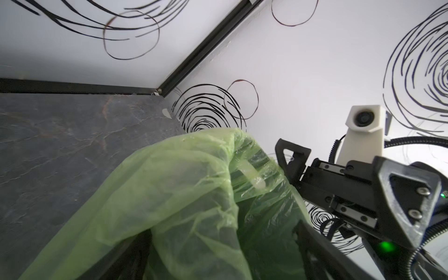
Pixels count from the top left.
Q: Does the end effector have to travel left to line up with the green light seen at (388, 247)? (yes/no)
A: No
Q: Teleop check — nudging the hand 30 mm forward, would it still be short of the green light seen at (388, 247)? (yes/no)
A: Yes
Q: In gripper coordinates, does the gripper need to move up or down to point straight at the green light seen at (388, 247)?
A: Down
